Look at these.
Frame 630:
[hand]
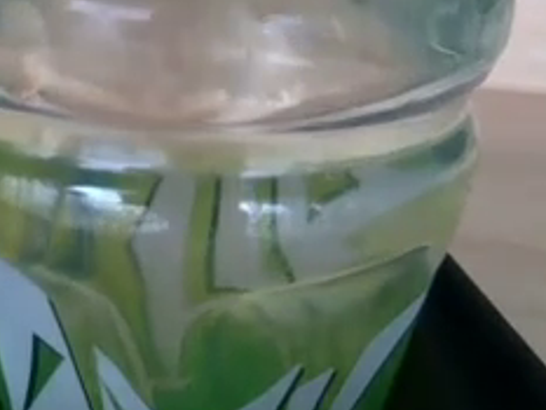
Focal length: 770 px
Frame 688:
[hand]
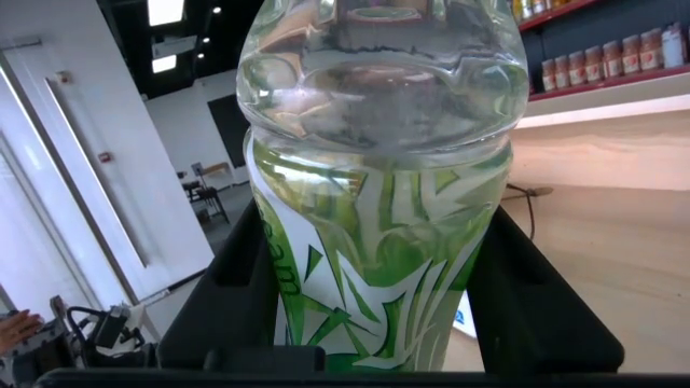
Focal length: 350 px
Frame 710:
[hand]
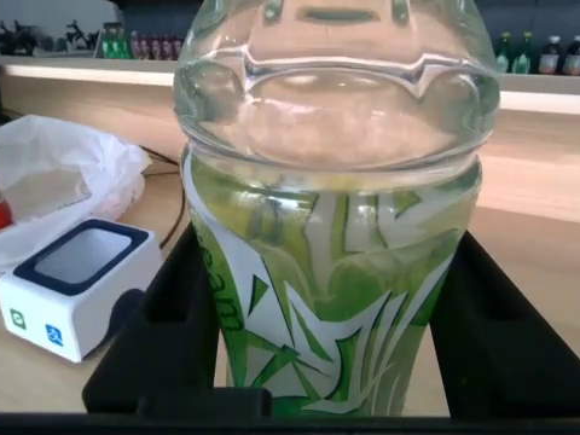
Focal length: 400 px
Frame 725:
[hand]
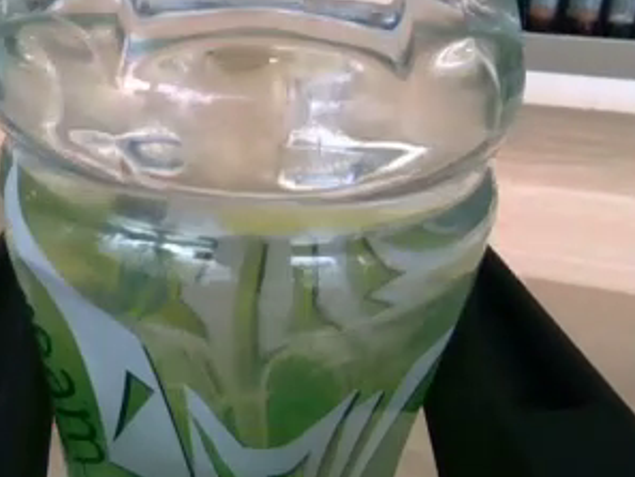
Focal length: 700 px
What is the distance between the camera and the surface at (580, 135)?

53.7 centimeters.

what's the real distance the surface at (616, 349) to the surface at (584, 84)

18.4 centimeters.

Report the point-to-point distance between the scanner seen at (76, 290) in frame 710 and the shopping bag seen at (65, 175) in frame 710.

42.0 centimeters.

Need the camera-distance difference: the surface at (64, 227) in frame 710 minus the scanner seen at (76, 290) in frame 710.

16.2 centimeters.

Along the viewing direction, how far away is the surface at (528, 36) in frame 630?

63.6 centimeters.

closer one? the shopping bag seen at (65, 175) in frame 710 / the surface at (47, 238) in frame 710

The surface at (47, 238) in frame 710.

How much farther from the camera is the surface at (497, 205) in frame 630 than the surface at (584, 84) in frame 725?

7.2 centimeters.

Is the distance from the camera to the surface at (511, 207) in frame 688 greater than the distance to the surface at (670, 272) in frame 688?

Yes.

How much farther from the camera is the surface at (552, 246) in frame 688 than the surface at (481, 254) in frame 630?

9.4 centimeters.

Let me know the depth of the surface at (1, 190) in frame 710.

62.1 centimeters.

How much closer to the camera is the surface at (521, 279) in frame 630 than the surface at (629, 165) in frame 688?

18.0 centimeters.

